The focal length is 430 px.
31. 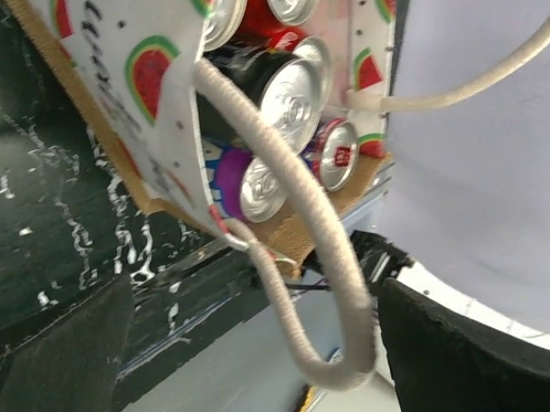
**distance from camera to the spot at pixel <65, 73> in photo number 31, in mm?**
Around 267 mm

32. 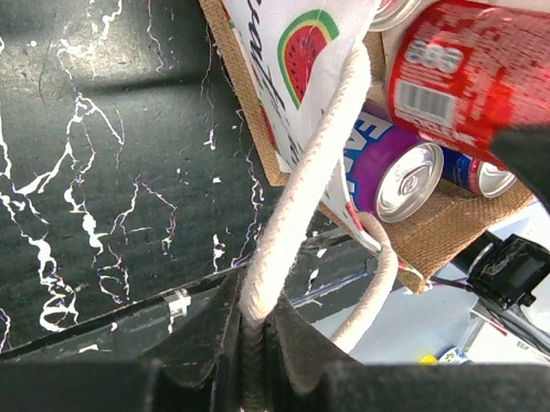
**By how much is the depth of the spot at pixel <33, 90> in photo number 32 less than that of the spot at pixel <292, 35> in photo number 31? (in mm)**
43 mm

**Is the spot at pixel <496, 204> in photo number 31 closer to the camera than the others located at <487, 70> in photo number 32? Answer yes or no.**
No

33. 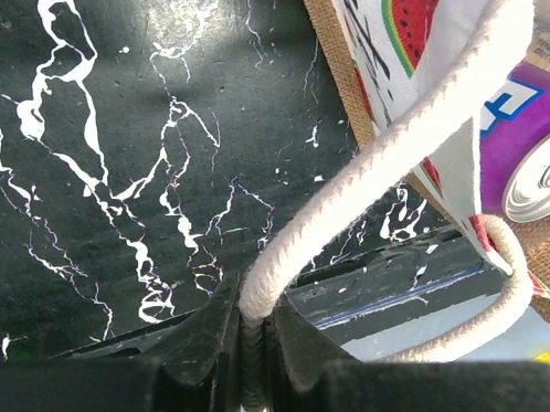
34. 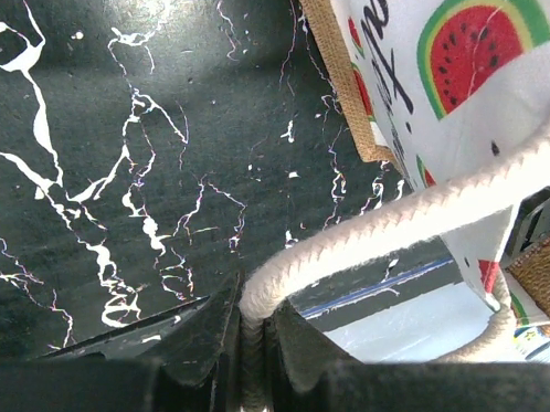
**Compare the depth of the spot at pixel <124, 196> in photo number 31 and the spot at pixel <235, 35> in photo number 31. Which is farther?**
The spot at pixel <124, 196> in photo number 31

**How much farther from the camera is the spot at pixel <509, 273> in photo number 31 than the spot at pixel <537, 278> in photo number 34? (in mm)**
528 mm

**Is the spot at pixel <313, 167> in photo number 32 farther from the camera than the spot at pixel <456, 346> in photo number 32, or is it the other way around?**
The spot at pixel <456, 346> in photo number 32

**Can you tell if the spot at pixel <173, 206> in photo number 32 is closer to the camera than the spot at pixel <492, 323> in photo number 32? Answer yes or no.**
Yes

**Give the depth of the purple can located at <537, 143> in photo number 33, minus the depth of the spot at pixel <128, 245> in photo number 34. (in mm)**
-82 mm

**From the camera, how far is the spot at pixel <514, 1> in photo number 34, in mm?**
Around 83 mm

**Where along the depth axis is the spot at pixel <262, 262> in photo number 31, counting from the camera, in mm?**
Around 240 mm

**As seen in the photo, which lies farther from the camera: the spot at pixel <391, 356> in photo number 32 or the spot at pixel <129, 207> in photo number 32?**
The spot at pixel <391, 356> in photo number 32

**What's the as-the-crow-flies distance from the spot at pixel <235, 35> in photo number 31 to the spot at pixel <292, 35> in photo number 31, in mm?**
Around 43 mm

